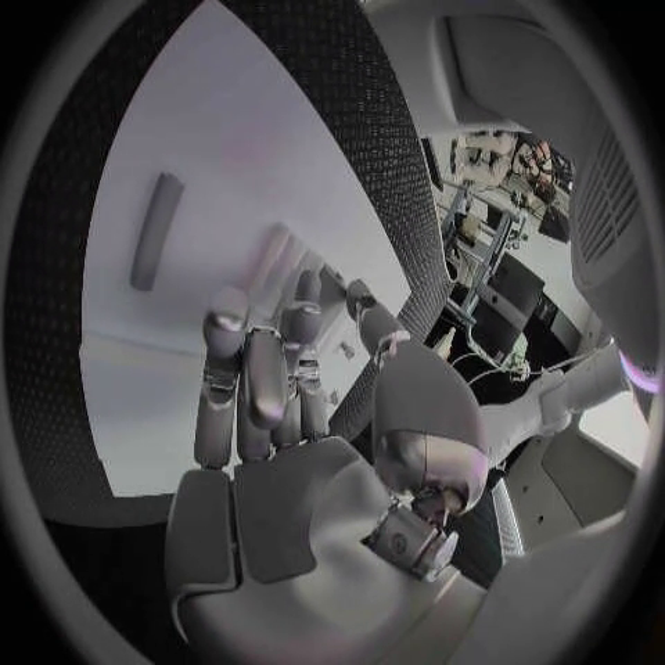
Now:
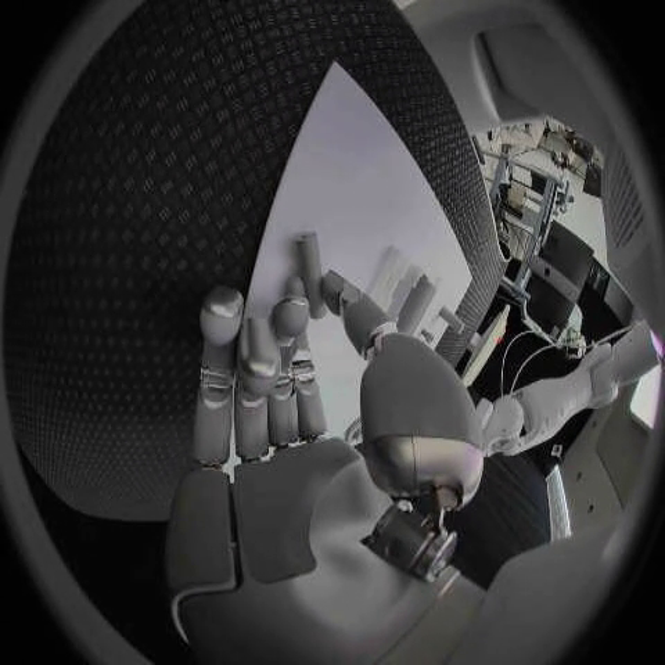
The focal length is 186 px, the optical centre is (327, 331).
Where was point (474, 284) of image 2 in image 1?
[414, 300]
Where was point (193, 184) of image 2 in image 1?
moved
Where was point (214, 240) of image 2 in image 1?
moved
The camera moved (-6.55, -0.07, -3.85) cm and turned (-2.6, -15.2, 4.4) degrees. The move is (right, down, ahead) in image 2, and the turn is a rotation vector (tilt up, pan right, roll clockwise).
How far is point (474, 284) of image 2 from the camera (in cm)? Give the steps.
Match in image 1: (414, 300)
Lens distortion: too large to triangulate
Depth by eye ≈ 34.4 cm
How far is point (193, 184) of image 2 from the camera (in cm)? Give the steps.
Match in image 1: it moved, so can't triangulate
Depth by eye ≈ 7.6 cm
